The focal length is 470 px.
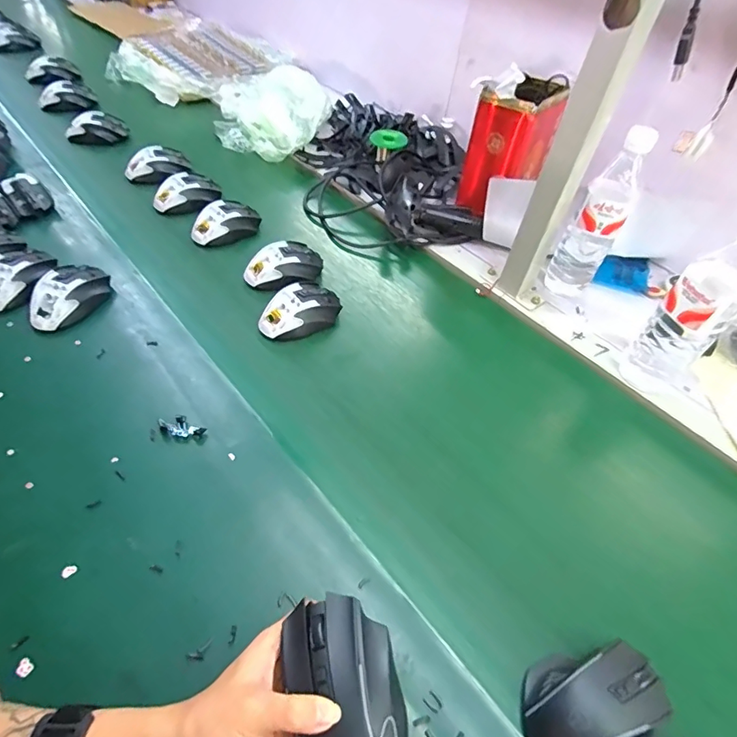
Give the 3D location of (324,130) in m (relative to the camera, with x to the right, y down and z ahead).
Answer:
(-0.096, -0.504, 1.023)

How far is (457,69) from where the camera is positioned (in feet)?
3.08

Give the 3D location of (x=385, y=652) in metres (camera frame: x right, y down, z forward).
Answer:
(0.010, 0.184, 0.300)

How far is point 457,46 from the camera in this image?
930 millimetres

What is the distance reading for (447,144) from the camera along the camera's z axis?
0.94 metres

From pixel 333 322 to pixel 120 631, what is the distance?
16.99 inches

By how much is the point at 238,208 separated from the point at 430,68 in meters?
0.54

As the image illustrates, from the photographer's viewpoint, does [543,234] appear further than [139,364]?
Yes

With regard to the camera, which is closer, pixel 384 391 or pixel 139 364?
pixel 139 364

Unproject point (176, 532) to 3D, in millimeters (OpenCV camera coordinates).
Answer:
(-184, 157, 434)

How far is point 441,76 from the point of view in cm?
97.8

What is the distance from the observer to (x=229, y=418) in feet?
1.70

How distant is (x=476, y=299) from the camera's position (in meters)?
0.72

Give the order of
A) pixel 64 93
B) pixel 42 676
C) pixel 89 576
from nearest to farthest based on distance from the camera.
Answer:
pixel 42 676 < pixel 89 576 < pixel 64 93

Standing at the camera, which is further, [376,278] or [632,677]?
[376,278]

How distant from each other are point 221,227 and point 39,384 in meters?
0.35

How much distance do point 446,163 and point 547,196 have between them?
36.5cm

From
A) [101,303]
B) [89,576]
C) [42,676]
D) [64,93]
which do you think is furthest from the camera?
[64,93]

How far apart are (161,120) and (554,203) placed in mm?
926

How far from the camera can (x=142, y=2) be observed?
1448 millimetres

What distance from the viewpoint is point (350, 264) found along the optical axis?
0.75 metres

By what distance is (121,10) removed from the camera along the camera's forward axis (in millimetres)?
1490

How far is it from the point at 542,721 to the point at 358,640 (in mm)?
183
